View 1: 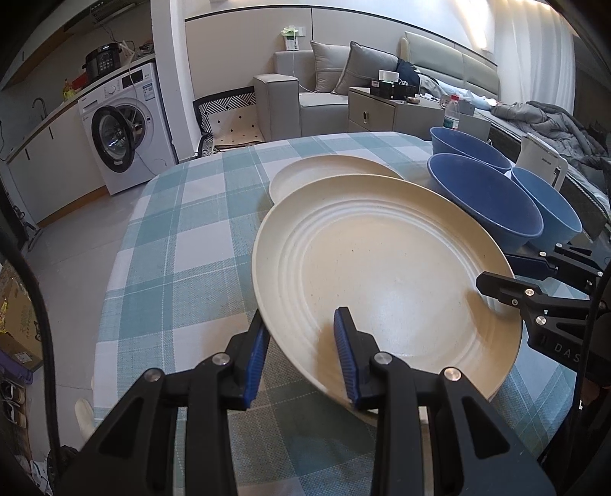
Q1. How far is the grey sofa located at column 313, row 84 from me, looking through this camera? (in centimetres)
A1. 153.9 centimeters.

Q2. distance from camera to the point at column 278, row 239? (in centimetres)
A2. 15.1 centimeters.

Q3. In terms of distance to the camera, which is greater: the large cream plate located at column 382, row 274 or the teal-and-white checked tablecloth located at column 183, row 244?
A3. The teal-and-white checked tablecloth.

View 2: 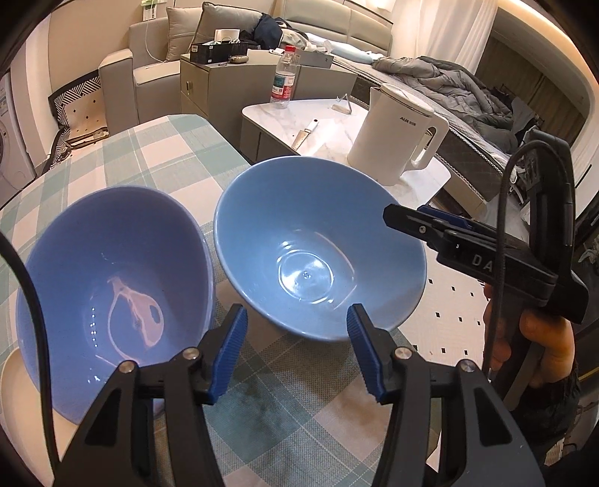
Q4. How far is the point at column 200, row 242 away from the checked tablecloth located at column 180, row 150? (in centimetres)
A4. 27.2 centimeters.

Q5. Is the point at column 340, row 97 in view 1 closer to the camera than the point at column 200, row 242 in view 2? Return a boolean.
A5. False

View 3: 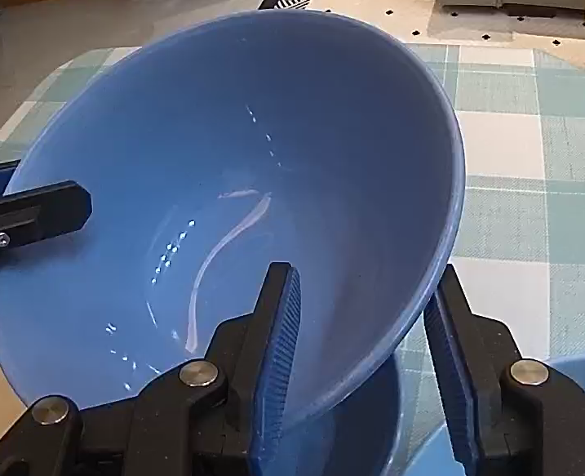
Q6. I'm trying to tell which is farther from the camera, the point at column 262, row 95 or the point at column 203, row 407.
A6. The point at column 262, row 95.

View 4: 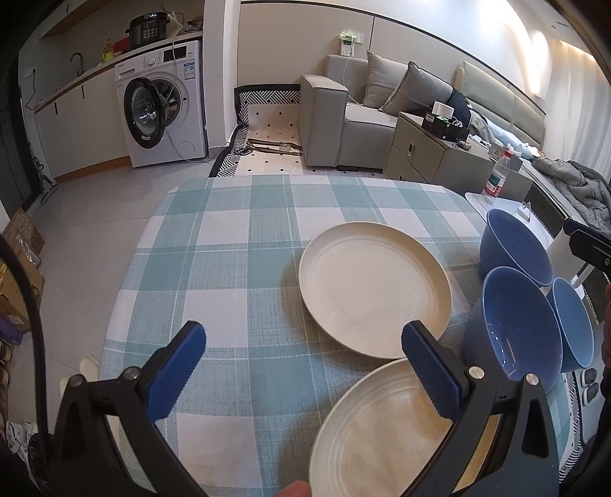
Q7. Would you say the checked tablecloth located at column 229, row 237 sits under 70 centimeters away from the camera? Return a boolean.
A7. True

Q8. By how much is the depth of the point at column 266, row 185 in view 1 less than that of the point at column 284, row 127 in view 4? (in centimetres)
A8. 144.8 centimeters.

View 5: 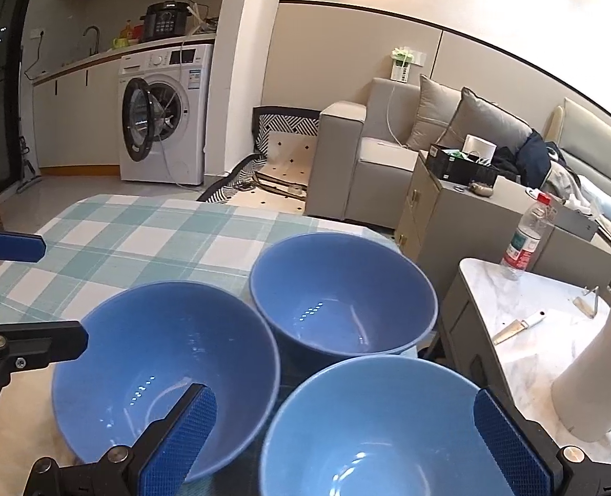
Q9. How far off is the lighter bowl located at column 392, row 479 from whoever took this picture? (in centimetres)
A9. 18.1 centimeters.

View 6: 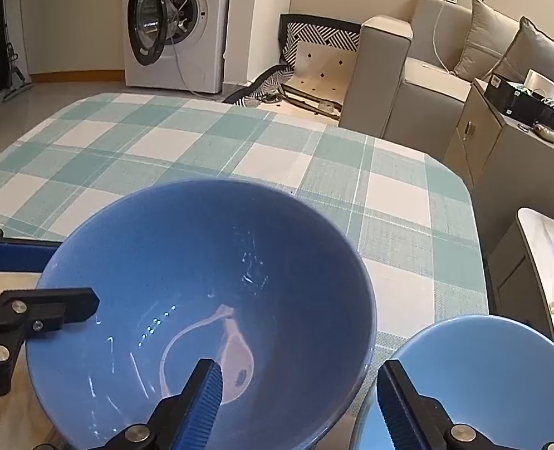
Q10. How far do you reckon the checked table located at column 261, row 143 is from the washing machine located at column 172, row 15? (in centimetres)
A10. 128.8 centimeters.

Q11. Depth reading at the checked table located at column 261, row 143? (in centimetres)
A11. 43.6 centimeters.

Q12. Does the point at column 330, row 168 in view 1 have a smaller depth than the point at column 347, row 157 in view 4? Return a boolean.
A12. True

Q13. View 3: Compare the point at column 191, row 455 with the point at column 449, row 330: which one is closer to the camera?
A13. The point at column 191, row 455.

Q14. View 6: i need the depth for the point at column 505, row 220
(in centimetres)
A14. 68.9 centimeters.

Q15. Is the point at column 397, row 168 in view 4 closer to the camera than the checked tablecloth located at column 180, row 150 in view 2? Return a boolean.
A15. False

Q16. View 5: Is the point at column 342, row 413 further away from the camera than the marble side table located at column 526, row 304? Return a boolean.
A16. False

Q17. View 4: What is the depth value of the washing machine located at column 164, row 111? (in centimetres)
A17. 92.0 centimeters.

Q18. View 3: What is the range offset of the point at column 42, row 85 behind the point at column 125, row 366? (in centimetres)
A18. 44.5 centimeters.

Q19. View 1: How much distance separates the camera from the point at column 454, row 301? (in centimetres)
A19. 14.1 centimeters.

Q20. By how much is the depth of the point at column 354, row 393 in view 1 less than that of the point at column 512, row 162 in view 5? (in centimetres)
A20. 121.1 centimeters.

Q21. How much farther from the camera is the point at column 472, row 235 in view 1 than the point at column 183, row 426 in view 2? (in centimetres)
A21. 12.6 centimeters.

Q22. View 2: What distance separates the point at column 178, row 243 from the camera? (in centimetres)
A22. 14.7 centimeters.

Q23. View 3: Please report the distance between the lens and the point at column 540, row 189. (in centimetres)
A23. 33.9 centimeters.

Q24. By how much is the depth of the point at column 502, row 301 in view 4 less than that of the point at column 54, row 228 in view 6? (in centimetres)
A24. 7.6 centimeters.

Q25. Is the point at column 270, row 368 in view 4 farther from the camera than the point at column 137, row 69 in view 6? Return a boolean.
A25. False

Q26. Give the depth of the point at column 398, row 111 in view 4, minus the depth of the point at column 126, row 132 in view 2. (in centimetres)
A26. 97.9 centimeters.

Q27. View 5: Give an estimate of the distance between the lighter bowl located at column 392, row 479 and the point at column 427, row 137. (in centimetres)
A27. 171.4 centimeters.

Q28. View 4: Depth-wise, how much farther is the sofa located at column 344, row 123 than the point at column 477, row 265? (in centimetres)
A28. 80.9 centimeters.

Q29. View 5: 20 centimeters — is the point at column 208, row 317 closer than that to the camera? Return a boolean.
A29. False

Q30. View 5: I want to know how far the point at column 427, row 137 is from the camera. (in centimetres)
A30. 157.6 centimeters.

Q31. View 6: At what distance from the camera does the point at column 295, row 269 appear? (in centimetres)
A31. 19.6 centimeters.

